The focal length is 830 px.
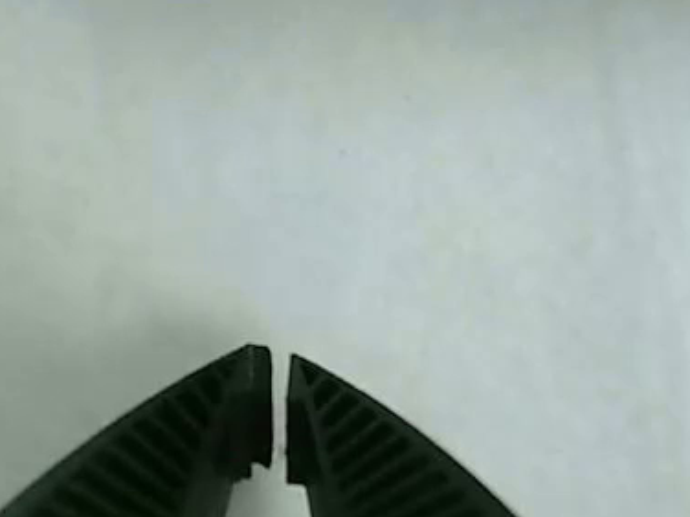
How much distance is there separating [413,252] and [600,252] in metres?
0.031

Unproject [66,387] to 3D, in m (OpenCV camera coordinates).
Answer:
(-0.046, 0.021, 0.135)

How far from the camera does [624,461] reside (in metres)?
0.135

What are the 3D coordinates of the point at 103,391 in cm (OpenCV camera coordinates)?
(-4.0, 2.2, 13.5)

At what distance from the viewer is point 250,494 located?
13.4cm

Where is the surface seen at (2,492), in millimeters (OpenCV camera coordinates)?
(-56, 38, 134)

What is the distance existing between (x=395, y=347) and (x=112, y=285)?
4.8 centimetres

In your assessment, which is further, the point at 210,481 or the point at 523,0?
the point at 523,0

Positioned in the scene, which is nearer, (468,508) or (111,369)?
(468,508)

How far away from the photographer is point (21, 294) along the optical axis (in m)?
0.137

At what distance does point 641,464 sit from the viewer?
5.31 inches

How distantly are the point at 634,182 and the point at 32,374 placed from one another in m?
0.105

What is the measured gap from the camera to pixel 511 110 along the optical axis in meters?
0.140

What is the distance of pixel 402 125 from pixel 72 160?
2.21 inches

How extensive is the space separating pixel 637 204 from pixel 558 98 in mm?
22

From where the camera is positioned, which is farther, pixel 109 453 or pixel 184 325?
pixel 184 325

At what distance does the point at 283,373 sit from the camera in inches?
5.37

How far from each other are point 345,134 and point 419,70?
0.017 meters

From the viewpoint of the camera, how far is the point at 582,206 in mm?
139

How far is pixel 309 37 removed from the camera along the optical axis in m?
0.141

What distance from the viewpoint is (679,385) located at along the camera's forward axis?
136mm
